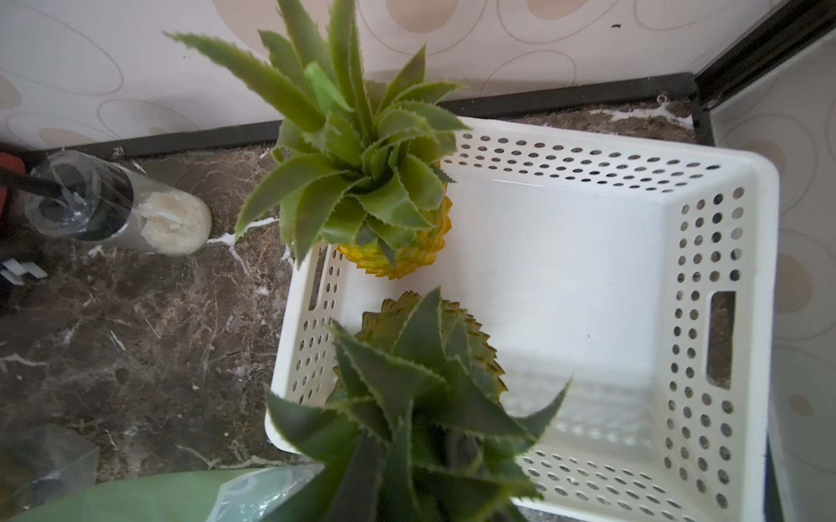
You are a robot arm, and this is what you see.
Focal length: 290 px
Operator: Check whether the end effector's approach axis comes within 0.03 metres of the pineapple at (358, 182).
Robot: No
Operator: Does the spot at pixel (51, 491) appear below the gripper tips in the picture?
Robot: Yes
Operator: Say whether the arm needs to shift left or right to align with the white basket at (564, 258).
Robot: Right
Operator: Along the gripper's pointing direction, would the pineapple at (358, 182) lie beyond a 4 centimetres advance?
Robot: Yes
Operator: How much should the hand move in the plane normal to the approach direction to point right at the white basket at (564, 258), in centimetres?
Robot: 14.4 centimetres to the right, 4.0 centimetres down
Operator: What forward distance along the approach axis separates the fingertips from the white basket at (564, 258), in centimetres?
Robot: 19.8 centimetres
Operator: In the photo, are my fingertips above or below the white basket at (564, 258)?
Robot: Below
